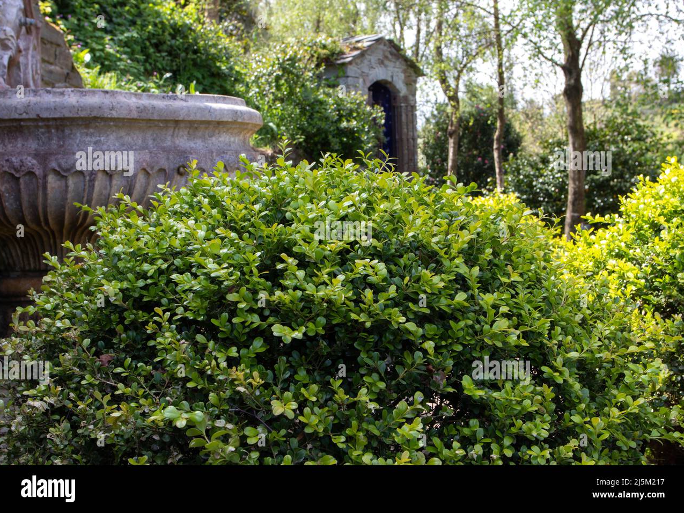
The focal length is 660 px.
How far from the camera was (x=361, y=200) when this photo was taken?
2162 mm

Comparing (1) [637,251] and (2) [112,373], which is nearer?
(2) [112,373]

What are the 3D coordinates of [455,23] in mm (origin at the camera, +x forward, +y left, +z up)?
(12677, -2189, 4498)

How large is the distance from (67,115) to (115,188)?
1.50ft

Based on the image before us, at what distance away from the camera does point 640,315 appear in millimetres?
3067

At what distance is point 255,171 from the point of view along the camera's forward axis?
2.36 meters

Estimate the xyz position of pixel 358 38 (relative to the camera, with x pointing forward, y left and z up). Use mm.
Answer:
(15085, -370, 5005)

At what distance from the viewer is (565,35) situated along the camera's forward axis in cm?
943

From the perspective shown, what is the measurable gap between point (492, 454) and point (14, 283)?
3.47 m

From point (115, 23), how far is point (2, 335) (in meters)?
7.67

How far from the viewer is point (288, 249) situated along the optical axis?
203cm

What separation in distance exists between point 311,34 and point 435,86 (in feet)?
14.1

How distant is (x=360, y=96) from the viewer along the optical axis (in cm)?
1268

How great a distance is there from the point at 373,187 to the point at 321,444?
88cm

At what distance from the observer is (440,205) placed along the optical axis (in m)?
2.19

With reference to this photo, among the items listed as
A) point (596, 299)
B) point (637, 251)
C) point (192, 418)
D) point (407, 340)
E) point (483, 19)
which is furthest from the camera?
point (483, 19)

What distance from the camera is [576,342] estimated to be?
205 cm

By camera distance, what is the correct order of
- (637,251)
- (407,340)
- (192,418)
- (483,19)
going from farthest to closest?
(483,19) → (637,251) → (407,340) → (192,418)

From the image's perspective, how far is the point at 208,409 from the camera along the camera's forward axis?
177 cm

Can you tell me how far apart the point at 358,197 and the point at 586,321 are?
884 mm

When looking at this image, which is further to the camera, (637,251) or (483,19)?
(483,19)

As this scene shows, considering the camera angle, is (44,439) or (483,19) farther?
(483,19)

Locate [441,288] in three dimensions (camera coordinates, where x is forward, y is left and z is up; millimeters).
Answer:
(1937, -295, -94)
